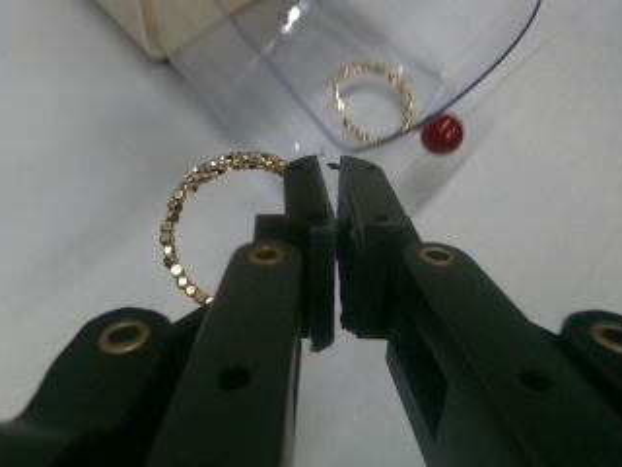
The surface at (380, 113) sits 21.3 centimetres from the camera.
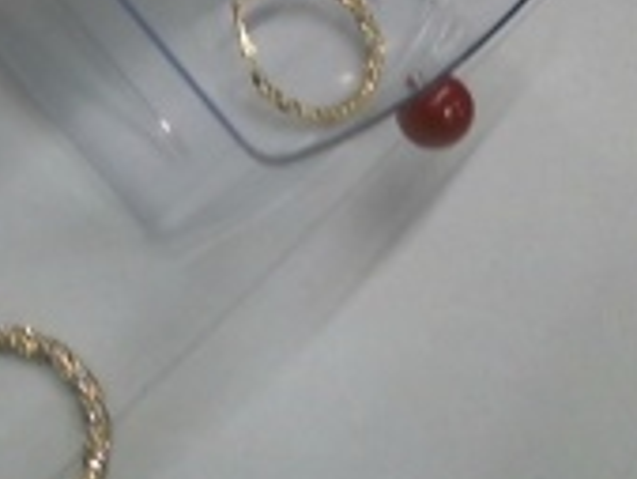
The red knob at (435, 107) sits 17.9 centimetres from the camera.
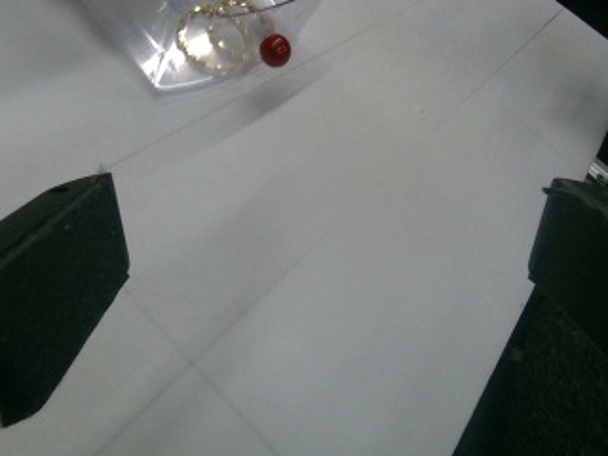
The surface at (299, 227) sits 21.0 centimetres from the camera.
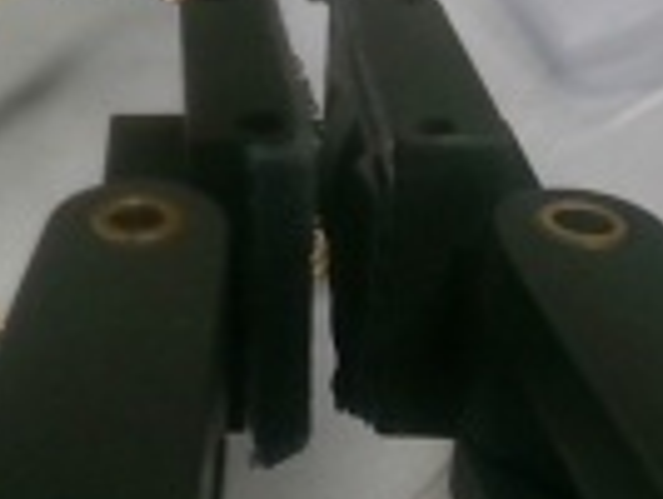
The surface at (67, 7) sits 11.8 centimetres from the camera.
